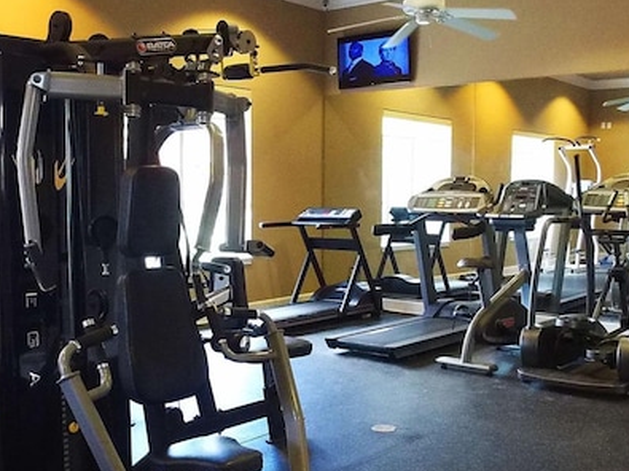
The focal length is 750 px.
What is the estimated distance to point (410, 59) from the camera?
7630 mm

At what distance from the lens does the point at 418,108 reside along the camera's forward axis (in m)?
8.22

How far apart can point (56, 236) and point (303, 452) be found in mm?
1304

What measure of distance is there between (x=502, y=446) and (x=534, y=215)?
2218 mm

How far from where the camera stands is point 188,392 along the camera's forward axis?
2511 mm

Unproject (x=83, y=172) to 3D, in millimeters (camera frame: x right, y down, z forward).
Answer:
(-914, -249, 2958)

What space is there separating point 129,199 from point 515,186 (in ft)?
13.6

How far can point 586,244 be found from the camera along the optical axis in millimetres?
5541

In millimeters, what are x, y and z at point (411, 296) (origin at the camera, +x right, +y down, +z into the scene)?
(1036, 653, 7962)

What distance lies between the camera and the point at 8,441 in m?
2.91

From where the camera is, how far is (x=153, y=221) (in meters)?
2.41

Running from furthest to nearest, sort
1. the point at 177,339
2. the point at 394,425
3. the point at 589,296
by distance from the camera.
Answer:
the point at 589,296
the point at 394,425
the point at 177,339

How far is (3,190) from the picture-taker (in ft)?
9.45

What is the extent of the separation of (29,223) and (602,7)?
5.57 m

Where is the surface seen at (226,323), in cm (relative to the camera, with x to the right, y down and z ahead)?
(-33, 33, 280)

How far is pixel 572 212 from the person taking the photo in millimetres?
5844

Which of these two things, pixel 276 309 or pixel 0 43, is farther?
pixel 276 309

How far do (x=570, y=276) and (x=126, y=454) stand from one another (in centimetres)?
661

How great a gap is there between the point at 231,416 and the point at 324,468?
523 mm

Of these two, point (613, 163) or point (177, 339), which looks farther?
point (613, 163)

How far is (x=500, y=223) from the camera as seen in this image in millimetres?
5885

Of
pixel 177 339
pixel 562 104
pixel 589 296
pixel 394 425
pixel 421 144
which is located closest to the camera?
pixel 177 339

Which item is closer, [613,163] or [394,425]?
[394,425]
